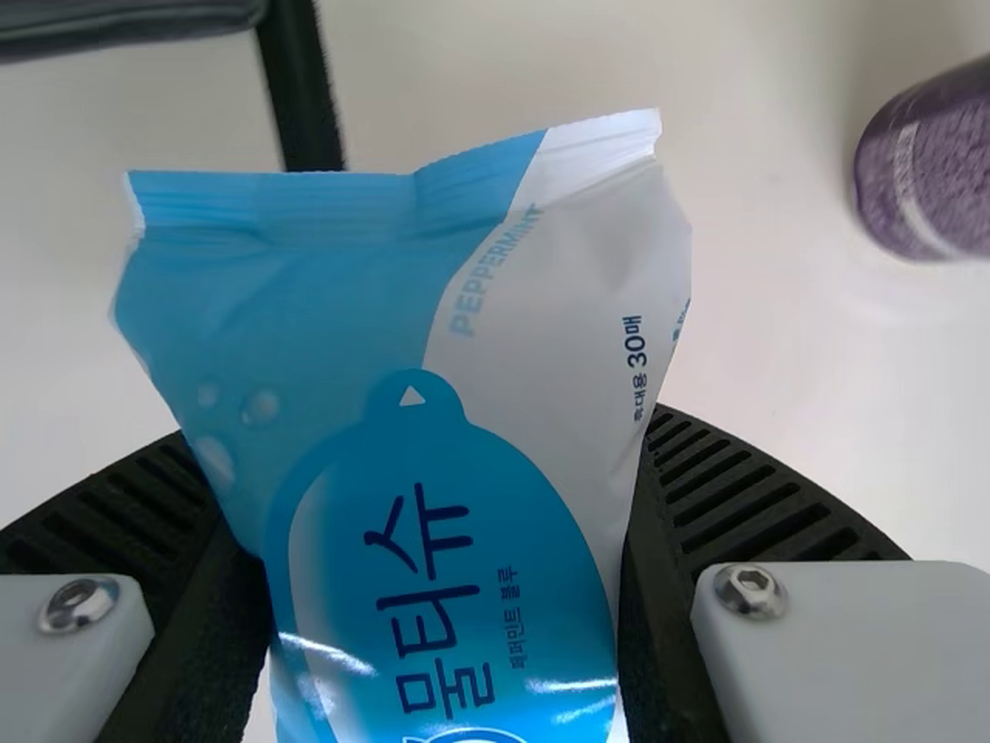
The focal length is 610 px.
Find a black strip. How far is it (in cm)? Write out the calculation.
Position in the image: (297, 76)
Edges: (269, 92), (328, 81)
Apparent size = sqrt((328 - 269)**2 + (92 - 81)**2) = 60 px
Actual size ~ 1.8 cm
Distance = focal length * actual size / apparent size = 610 * 1.8 / 60 = 18.3 cm
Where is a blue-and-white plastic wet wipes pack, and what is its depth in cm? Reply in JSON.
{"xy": [325, 355], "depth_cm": 7.4}
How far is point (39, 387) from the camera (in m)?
0.184
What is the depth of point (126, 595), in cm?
6.2
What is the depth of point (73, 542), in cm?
7.5
